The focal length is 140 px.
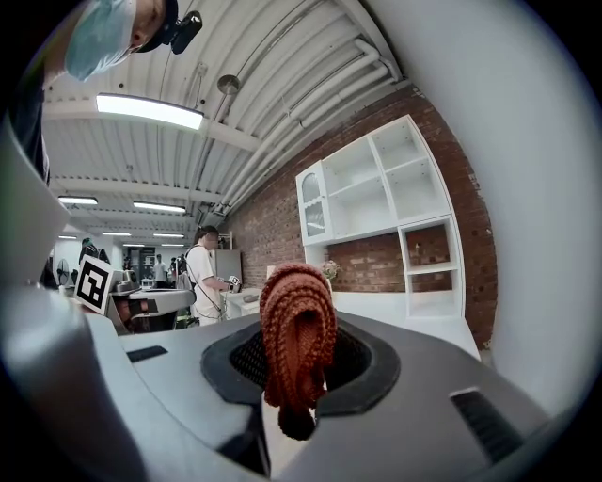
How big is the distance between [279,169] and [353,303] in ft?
6.70

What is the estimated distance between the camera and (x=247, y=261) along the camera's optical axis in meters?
2.72

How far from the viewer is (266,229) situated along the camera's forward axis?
7.346ft

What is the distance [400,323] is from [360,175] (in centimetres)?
118.0

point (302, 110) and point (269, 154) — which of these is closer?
point (302, 110)

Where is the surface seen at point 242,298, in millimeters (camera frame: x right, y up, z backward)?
(-764, -748, -1636)

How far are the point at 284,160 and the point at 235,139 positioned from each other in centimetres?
74.4

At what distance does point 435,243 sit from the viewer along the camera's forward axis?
2.477 feet

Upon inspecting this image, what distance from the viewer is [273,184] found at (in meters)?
2.17

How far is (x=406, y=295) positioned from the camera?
644 millimetres

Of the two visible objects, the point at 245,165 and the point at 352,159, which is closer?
the point at 352,159

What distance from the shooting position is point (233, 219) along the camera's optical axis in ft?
11.20

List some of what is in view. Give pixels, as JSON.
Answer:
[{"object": "folded rust-red knitted cloth", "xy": [297, 344]}]

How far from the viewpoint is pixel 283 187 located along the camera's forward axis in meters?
1.97

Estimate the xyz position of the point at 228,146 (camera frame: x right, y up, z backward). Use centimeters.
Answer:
(-116.4, 145.1, -183.3)

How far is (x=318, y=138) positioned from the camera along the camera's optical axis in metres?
1.53

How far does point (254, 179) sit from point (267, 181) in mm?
226

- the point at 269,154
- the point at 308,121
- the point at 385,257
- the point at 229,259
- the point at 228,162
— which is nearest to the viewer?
the point at 385,257
